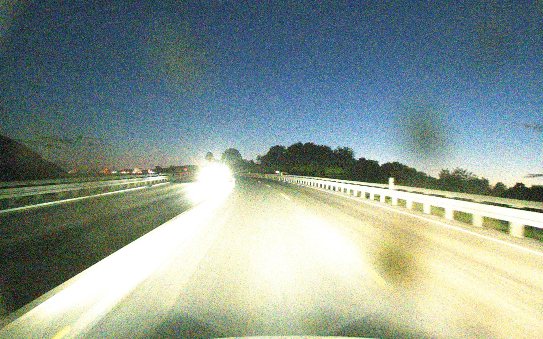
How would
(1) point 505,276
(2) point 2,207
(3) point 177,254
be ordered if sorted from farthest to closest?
(2) point 2,207, (3) point 177,254, (1) point 505,276

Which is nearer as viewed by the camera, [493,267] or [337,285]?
[337,285]

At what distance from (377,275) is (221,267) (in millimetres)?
2376

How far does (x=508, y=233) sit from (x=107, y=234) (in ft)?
32.0

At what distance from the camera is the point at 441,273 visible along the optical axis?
6.88 meters

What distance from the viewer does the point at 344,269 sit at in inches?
279

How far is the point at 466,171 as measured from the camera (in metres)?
76.9

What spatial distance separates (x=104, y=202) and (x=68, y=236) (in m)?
9.52

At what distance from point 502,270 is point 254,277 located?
3.97 m

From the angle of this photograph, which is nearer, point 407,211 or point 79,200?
point 407,211

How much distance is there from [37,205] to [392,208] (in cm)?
1383

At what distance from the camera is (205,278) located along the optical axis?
639 cm

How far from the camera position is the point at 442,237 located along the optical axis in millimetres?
10656

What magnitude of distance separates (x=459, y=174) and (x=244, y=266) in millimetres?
75615

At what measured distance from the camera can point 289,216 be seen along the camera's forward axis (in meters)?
14.9

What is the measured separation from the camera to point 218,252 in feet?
27.6

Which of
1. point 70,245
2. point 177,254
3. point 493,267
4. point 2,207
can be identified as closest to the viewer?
point 493,267

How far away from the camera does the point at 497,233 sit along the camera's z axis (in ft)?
37.9

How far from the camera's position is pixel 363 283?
6.26 metres

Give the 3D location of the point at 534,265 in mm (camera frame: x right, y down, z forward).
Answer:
(4288, 1569, 7578)

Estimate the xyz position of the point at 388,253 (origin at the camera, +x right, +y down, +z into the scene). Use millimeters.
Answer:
(2096, 1547, 8527)

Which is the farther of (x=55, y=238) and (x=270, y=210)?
(x=270, y=210)

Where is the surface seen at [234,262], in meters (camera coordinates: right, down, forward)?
(-0.69, 1.50, 7.54)
